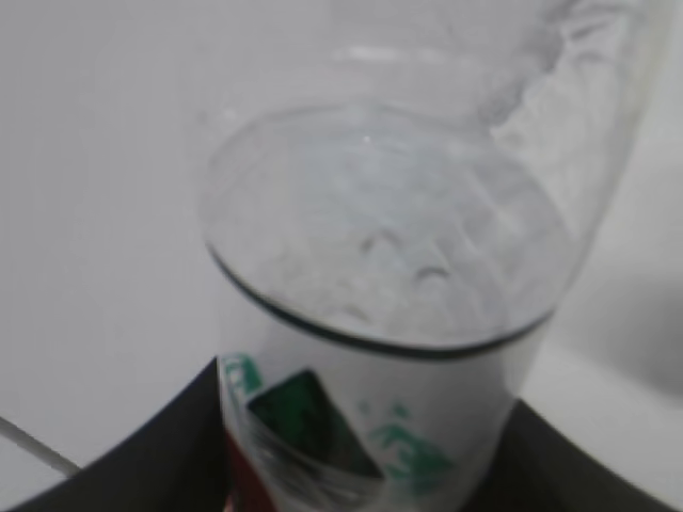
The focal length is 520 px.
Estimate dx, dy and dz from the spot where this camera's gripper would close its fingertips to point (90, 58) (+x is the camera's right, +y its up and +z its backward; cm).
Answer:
(-13.3, 12.6, -15.6)

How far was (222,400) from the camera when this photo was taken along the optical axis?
96 millimetres

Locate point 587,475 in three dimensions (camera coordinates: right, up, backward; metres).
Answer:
(0.035, -0.034, -0.075)

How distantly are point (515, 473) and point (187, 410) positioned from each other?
54 mm

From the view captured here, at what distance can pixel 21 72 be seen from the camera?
0.262 metres

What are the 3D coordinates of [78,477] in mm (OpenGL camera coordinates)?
(-35, -32, -71)

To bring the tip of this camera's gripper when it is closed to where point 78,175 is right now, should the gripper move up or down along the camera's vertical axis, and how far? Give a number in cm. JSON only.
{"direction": "up", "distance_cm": 6.6}

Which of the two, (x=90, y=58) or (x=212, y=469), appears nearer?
(x=212, y=469)

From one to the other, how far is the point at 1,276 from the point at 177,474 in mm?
260

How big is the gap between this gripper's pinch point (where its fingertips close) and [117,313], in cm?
24.0

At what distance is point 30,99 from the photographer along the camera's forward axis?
26.6cm

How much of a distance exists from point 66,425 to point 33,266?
0.103m

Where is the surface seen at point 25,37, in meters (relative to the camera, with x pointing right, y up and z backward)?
(-0.156, 0.099, -0.261)

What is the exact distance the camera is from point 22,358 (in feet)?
0.970

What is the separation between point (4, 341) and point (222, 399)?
252 mm

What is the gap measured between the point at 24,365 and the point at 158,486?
0.278 metres

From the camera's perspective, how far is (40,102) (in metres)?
0.269

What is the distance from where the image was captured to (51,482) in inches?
12.77

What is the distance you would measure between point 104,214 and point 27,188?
0.040 m

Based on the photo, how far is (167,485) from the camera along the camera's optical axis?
2.74 inches

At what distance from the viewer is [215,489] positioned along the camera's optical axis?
0.094 metres

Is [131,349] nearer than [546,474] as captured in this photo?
No

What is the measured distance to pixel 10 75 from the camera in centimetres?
26.0

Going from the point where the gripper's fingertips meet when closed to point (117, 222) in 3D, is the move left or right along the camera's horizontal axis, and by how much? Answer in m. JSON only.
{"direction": "left", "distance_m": 0.131}

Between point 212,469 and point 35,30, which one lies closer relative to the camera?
point 212,469
